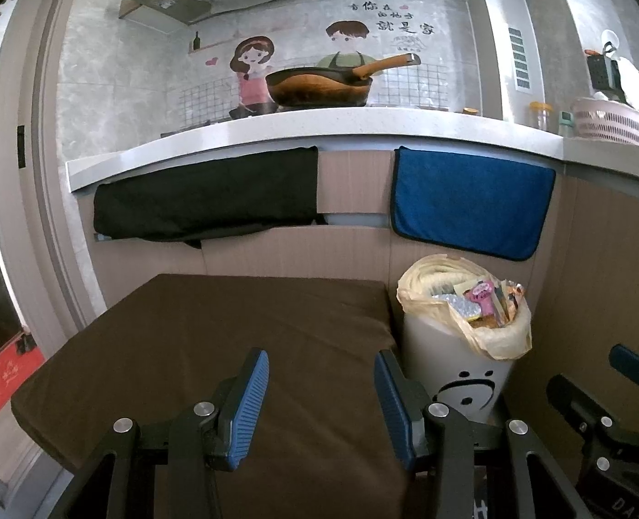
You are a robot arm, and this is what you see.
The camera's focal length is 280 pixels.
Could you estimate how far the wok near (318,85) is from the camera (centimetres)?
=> approx. 62.1 cm
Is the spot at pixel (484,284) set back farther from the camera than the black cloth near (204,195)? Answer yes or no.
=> no
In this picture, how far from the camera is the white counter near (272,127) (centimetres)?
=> approx. 50.0 cm
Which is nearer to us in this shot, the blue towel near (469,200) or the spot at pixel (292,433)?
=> the spot at pixel (292,433)
